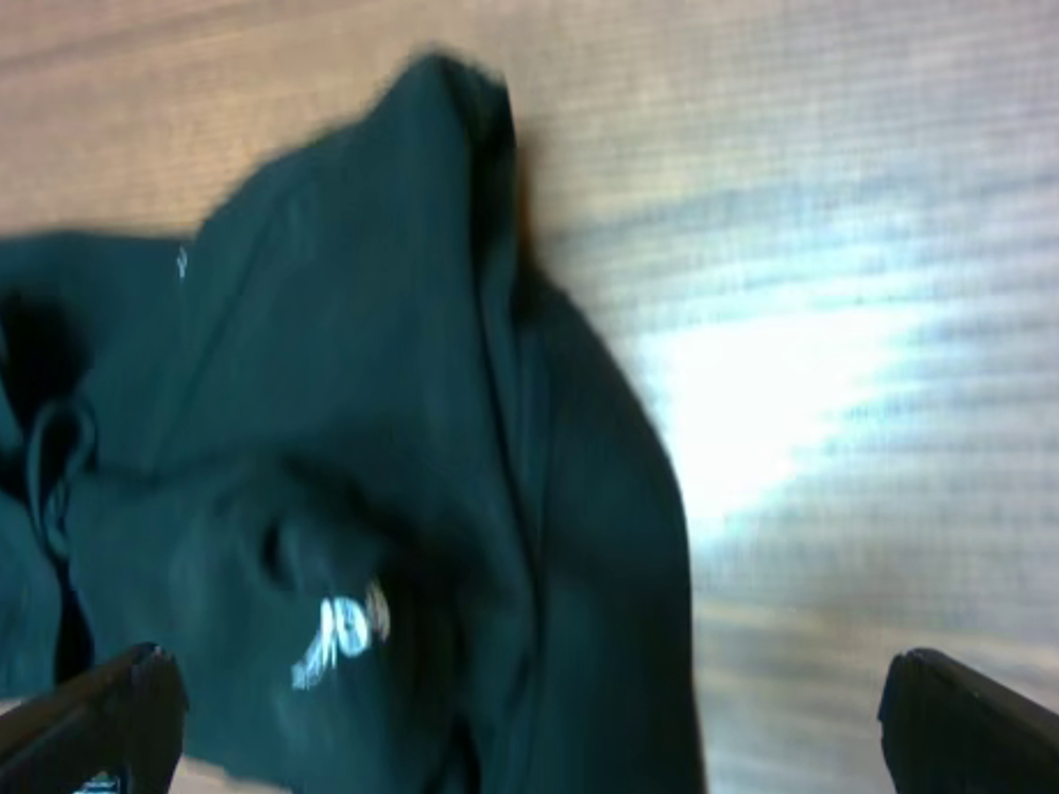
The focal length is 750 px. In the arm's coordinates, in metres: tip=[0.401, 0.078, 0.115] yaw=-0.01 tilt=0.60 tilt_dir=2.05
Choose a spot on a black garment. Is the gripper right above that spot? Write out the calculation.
Black garment: at (151, 437)
Where the gripper would land: (658, 578)
Offset right in the image ≈ -0.164 m
Offset up in the image ≈ 0.038 m
Image right, in the arm's axes = (cos(yaw), sin(yaw)) = (cos(-0.01), sin(-0.01)) = (1.000, -0.010)
Image up, in the arm's axes = (-sin(yaw), cos(yaw)) = (0.010, 1.000)
Move = offset right · image right + offset up · image up = -0.164 · (1.000, -0.010) + 0.038 · (0.010, 1.000) = (-0.164, 0.040) m
Goal = tip + move = (0.401, 0.078) + (-0.164, 0.040) = (0.237, 0.118) m
Distance to move = √((-0.164)² + 0.040²) = 0.169 m
Lined up (within 0.02 m)? 0.169 ≥ 0.02, so no
